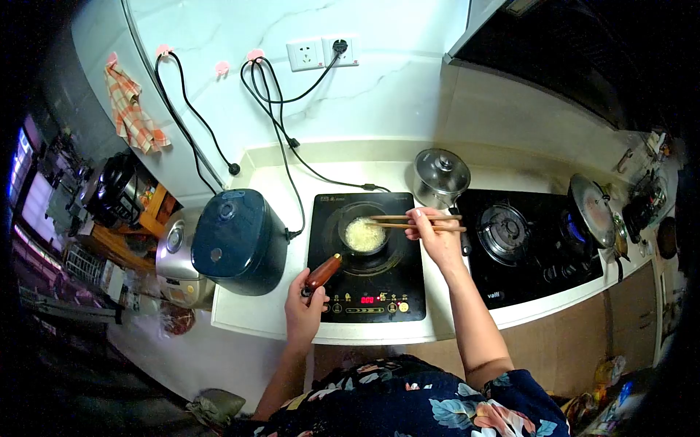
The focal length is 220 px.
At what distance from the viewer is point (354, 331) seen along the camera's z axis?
0.493m

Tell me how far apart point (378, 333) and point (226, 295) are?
0.427 metres

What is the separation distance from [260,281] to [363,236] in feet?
0.876

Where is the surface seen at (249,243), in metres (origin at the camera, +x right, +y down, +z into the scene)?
(-0.211, 0.048, 0.434)

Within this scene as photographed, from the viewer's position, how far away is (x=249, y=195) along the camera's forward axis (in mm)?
488

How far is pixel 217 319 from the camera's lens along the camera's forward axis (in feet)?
1.710

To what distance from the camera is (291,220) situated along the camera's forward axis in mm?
641

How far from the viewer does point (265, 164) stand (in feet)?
2.500

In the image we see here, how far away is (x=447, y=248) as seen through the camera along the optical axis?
346mm

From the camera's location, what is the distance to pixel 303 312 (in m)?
0.377

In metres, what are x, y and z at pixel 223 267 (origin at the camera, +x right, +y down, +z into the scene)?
(-0.266, 0.099, 0.408)

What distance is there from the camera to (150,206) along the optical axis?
52.4 cm

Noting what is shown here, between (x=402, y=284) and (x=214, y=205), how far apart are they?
48.9 centimetres

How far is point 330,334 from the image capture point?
0.494 metres

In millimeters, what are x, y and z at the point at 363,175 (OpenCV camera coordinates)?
(42, -144, 713)
